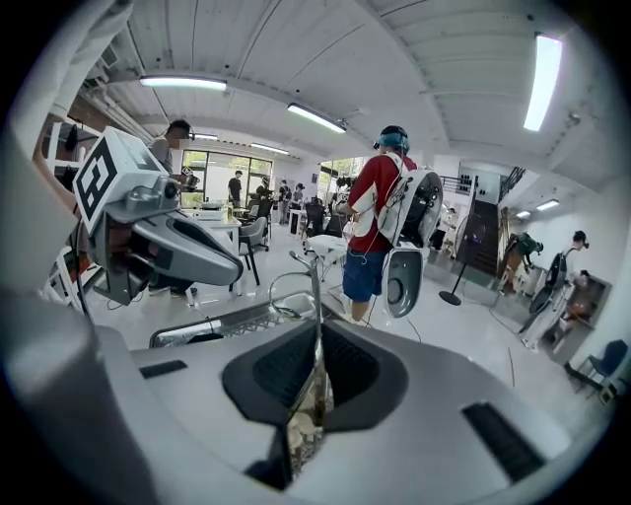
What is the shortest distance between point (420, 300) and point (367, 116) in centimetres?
333.6

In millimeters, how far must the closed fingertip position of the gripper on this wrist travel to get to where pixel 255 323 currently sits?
456

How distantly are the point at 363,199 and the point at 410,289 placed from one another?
2.193 ft

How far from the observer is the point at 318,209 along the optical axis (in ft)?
9.729

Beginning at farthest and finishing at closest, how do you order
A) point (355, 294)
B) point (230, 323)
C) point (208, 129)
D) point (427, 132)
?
point (208, 129) > point (427, 132) > point (355, 294) > point (230, 323)

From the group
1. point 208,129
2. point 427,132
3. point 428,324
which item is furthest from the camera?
point 208,129

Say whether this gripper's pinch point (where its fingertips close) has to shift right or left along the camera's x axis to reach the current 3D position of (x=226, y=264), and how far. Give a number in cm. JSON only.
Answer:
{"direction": "left", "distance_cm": 7.7}

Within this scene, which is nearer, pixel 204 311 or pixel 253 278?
pixel 204 311

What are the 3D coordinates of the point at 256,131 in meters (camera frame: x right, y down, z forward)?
(-1.681, -3.064, 3.120)

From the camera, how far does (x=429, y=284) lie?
8.000 feet

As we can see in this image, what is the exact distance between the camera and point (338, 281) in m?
2.157

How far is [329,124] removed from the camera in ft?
7.192

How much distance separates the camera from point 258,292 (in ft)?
5.268

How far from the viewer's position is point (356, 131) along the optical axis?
2.859 m

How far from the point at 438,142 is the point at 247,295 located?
4.189 meters

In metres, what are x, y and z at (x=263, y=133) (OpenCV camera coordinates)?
(-1.530, -3.074, 3.244)

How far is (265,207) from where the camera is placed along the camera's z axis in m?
2.377

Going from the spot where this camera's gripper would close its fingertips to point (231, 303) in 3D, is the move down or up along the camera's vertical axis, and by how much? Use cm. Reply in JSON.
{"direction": "down", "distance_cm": 51.8}

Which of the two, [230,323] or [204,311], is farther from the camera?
[204,311]

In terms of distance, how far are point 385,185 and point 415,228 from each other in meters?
0.353

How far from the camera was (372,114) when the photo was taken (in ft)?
6.845

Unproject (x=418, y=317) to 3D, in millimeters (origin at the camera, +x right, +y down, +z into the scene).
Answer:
(1210, 856, 1543)

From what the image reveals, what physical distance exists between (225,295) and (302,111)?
9.293 ft

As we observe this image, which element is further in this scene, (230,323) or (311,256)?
(311,256)

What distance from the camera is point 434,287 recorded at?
7.670 ft

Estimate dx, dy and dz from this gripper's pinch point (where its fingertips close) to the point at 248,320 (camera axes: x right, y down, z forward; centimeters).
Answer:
(-24.2, 19.6, 34.7)

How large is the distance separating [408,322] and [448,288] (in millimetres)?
1742
